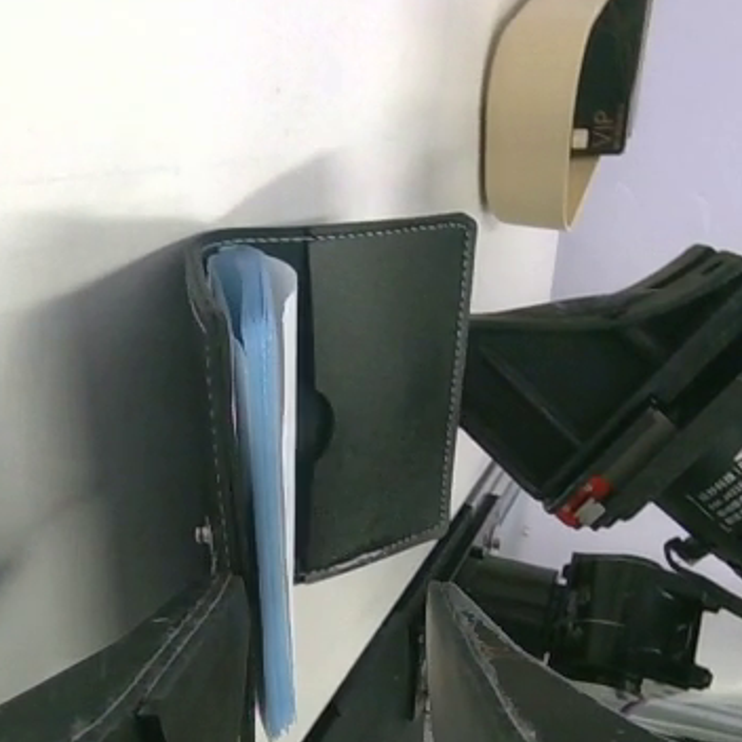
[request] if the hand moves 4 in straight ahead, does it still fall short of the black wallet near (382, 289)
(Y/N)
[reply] N
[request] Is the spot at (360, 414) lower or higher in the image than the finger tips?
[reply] higher
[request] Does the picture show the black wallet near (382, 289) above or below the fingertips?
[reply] above
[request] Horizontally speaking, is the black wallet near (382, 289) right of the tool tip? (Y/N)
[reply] Y
